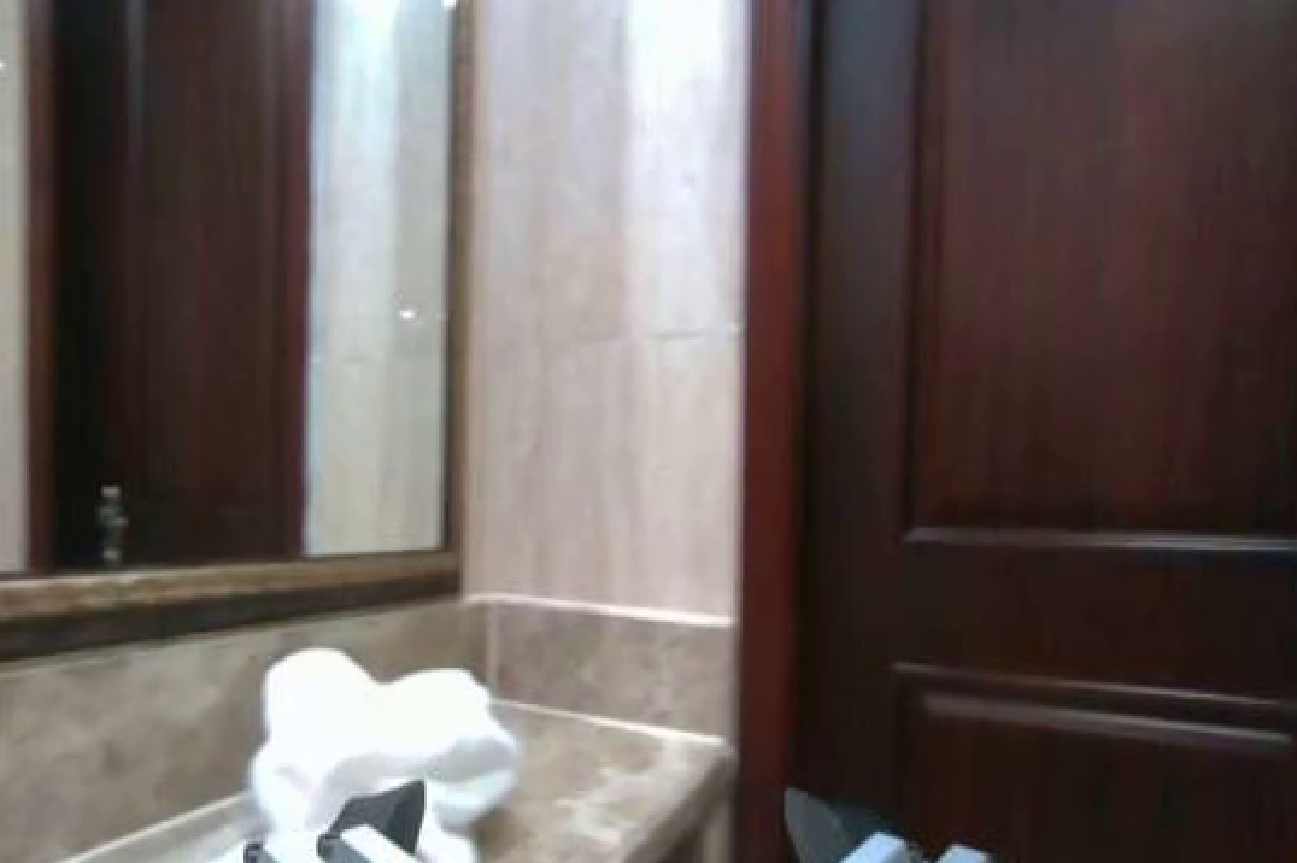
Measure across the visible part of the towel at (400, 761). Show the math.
Actual size ≈ 21.7 cm
Opposite edges: (264, 725), (509, 790)
Apparent size = √((509 − 264)² + (790 − 725)²) = 253 px
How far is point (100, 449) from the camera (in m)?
1.620
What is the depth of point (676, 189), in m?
1.056
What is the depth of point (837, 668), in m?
1.054
